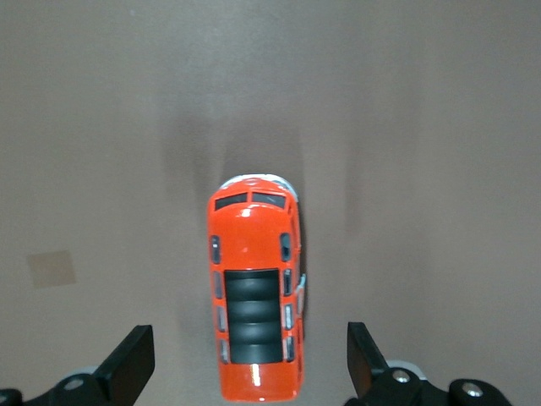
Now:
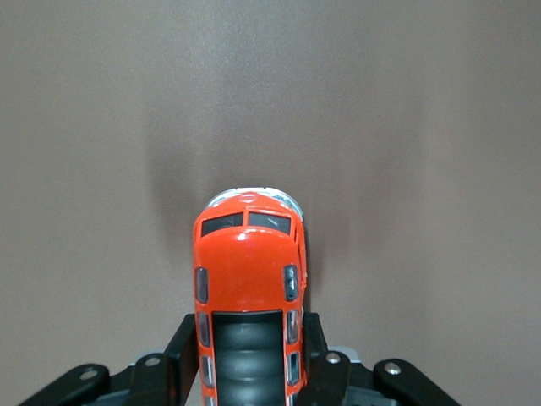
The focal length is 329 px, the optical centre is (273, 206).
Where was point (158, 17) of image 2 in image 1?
[194, 341]
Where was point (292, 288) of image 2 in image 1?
moved
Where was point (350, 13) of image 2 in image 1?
[334, 337]
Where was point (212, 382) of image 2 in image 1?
moved
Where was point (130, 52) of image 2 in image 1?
[174, 364]
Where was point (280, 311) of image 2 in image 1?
moved
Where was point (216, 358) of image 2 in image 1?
moved
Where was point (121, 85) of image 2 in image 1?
[168, 385]
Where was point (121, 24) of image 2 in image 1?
[167, 346]
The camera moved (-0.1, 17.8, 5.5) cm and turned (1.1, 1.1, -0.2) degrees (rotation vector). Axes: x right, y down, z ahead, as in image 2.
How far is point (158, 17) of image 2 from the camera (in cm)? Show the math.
Match in image 1: (194, 341)
Lens distortion: small
Without the rotation = (194, 341) rotated by (-1.1, -1.1, 0.2) degrees = (186, 349)
Disparity in y = 349 - 17 = 332 px
Pixels from centre = 349 - 206 = 143 px
Depth = (focal length · move down - pixels from centre · move ahead) / disparity = (329 · 17.8 - 143 · 5.5) / 332 = (5856.2 - 786.5) / 332 = 5069.7 / 332 = 15.3 cm
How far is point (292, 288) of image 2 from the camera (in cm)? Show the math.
Match in image 1: it moved, so can't triangulate
Depth by eye ≈ 12.5 cm
